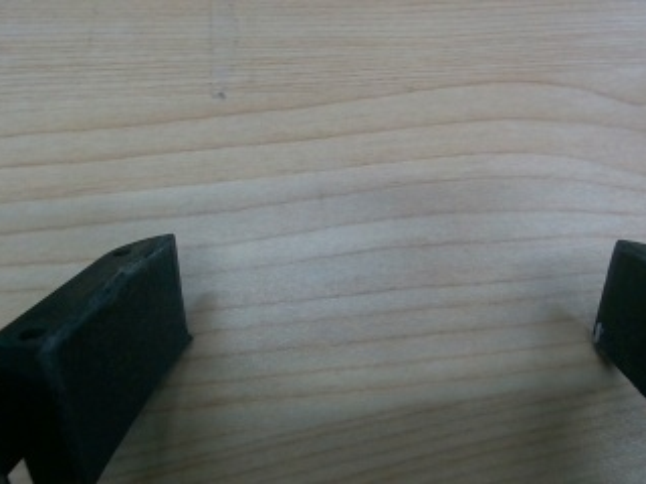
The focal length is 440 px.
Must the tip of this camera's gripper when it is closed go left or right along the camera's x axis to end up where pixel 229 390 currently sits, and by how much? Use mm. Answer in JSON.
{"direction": "left", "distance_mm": 37}

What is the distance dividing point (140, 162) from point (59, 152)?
23 millimetres

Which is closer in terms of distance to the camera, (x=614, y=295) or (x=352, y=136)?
(x=614, y=295)

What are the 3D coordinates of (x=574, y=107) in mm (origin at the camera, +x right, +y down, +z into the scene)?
(74, -40, 124)

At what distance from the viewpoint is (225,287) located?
106mm

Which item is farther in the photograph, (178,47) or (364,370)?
(178,47)

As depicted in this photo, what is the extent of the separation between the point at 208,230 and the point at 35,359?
5.9cm

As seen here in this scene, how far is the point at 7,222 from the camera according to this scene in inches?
4.55

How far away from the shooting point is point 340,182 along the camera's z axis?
116 mm

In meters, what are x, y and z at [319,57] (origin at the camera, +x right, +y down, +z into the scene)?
(-0.001, -0.057, 0.135)

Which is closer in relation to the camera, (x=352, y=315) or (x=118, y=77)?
(x=352, y=315)

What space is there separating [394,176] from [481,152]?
0.026 meters

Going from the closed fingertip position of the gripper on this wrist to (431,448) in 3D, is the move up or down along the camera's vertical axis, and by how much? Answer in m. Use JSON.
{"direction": "down", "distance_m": 0.035}

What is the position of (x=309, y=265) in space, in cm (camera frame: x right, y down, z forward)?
(-0.3, 0.6, 10.7)

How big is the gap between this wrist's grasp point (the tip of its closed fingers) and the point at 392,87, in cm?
5.6

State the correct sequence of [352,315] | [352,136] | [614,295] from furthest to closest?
[352,136] > [352,315] > [614,295]

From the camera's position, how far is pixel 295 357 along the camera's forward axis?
9.8 cm

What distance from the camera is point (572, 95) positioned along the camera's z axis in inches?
4.95

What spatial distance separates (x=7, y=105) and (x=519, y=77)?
151 mm

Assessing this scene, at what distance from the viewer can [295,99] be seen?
0.129m

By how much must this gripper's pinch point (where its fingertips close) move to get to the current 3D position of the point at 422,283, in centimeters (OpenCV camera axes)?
(0.7, 0.2, -0.9)

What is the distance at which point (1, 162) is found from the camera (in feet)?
0.404

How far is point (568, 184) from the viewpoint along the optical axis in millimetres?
113

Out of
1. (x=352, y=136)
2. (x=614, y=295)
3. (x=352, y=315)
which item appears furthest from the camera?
(x=352, y=136)

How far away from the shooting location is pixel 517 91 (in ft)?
0.417

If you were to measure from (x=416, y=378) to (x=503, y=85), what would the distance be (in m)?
0.090

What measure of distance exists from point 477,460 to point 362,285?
0.044m
